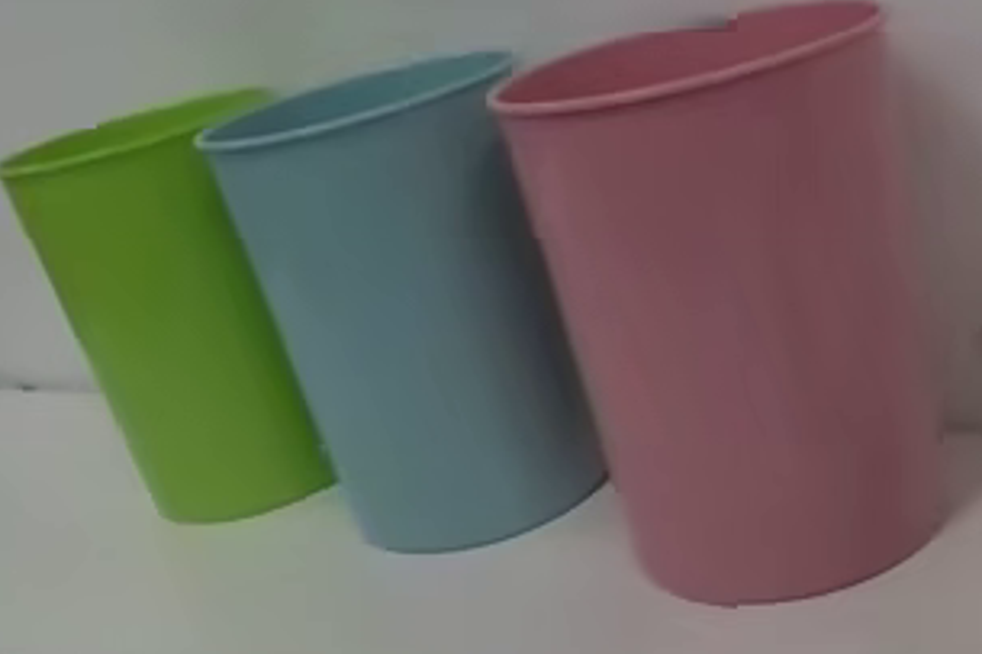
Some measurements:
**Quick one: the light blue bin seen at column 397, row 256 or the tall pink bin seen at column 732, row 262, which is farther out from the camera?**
That's the light blue bin.

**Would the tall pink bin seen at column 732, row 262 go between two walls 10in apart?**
yes

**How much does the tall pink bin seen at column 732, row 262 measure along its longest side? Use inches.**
It's 10.3in long.

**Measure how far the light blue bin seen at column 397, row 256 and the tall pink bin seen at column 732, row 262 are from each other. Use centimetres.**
Roughly 18.3cm in a straight line.

